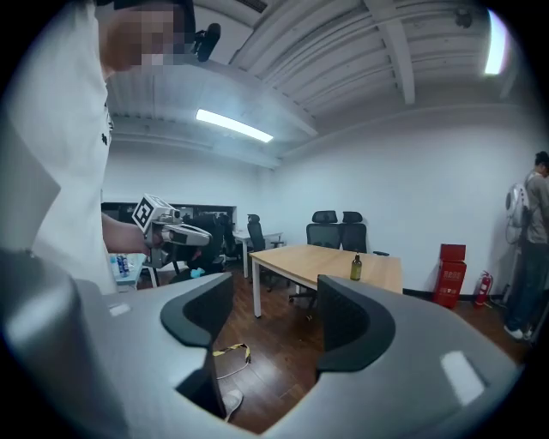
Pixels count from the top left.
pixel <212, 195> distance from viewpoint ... 246.9 centimeters
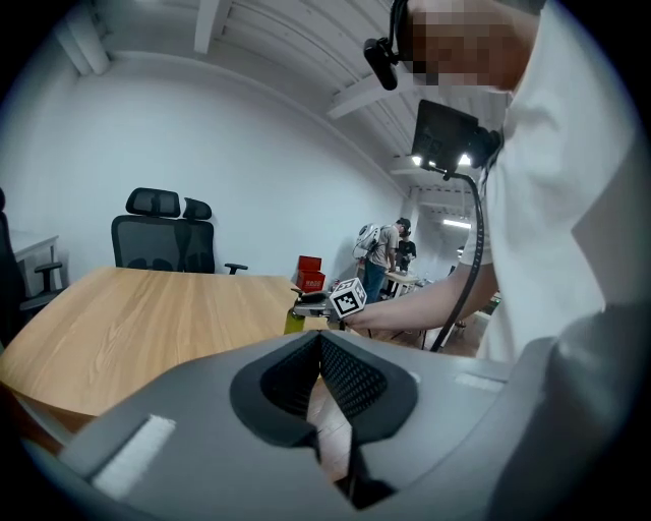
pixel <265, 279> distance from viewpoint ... 96.7 centimeters
